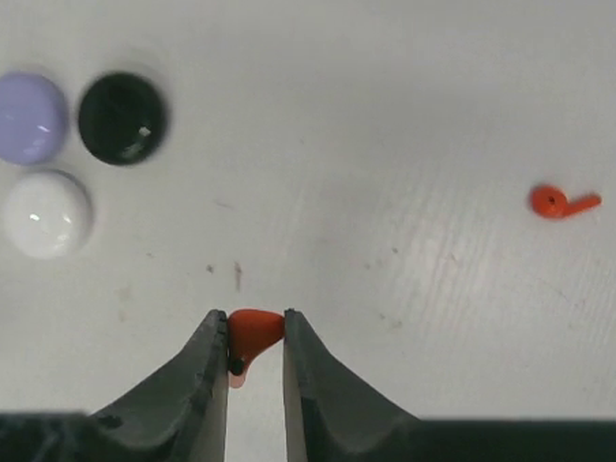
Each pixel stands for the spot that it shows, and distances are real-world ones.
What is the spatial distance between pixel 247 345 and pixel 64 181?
0.192m

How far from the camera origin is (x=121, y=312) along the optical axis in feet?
0.975

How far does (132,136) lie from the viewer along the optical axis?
270mm

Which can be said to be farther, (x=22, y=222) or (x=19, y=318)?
(x=19, y=318)

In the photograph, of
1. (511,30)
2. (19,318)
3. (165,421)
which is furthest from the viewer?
(19,318)

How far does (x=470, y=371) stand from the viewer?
0.286 m

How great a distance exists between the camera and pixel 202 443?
0.062 metres

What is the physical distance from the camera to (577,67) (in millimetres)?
271

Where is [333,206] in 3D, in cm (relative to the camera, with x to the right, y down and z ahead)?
(1.3, -1.3, 28.4)

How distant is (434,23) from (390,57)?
0.026m

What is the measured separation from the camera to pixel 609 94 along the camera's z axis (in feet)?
0.890

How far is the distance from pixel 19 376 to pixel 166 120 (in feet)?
0.590

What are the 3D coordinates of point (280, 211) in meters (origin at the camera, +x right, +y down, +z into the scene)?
(-0.016, -0.010, 0.286)

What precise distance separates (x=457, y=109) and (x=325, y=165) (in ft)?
0.234

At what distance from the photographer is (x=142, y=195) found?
0.291 meters

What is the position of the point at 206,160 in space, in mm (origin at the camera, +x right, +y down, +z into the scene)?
(-55, -38, 287)

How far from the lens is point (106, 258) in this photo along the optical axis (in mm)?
295

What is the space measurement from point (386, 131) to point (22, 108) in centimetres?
19.2

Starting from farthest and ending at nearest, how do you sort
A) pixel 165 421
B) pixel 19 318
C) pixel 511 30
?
pixel 19 318, pixel 511 30, pixel 165 421

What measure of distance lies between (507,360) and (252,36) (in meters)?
0.216

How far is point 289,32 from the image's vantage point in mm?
279
